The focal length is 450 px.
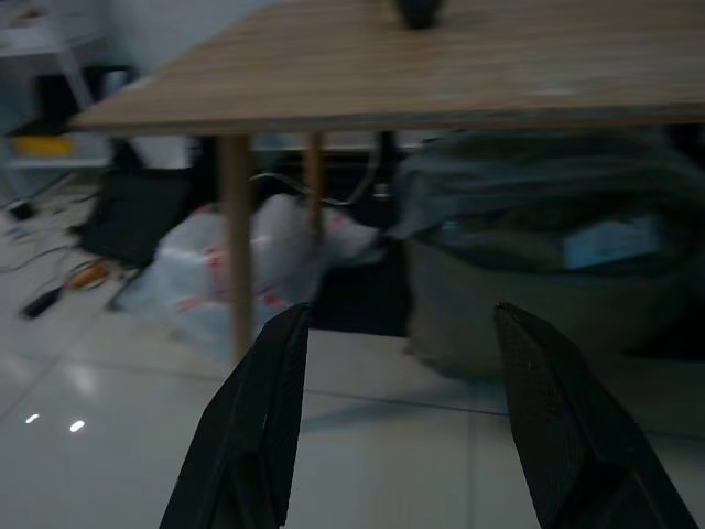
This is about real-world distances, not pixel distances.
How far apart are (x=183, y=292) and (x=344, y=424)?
487mm

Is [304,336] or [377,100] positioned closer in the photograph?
[304,336]

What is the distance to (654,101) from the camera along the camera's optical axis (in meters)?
0.375

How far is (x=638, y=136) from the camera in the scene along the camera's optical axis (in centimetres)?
86.1

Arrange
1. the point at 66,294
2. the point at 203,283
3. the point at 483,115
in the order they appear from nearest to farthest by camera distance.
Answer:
the point at 483,115 < the point at 203,283 < the point at 66,294

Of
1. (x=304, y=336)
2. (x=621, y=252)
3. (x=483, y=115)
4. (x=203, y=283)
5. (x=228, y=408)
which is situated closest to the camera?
(x=228, y=408)

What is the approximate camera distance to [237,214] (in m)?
0.655

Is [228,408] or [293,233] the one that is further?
[293,233]

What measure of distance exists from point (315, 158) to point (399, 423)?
24.33 inches

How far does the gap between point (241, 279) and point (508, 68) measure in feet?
1.551

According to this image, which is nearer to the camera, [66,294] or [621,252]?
[621,252]

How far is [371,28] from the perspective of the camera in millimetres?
723

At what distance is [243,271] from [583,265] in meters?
0.523

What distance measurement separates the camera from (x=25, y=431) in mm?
950

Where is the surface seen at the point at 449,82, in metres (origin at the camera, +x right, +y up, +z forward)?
(0.102, 0.185, 0.471)

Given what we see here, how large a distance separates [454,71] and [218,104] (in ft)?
0.871

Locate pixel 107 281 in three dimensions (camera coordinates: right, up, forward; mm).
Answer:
(-730, -69, 1327)

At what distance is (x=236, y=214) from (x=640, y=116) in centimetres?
50.2

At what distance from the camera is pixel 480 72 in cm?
48.3

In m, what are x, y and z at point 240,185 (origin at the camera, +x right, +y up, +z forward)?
(-0.160, 0.103, 0.637)

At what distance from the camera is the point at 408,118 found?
425 mm

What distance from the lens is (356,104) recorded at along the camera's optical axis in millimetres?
453

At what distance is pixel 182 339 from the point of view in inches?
44.00
